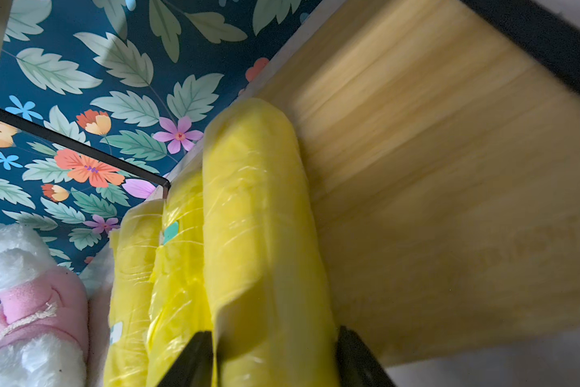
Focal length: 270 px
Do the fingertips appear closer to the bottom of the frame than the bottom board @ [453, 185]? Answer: Yes.
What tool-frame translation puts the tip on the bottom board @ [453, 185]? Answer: Looks like 6.7 cm to the right, 4.3 cm up and 3.4 cm forward.
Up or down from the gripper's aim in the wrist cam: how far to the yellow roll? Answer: Nudge it 2.9 cm up.
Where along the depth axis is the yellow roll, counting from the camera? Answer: That's 10.5 cm.
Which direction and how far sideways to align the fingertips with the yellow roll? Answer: That's 0.8 cm to the left.
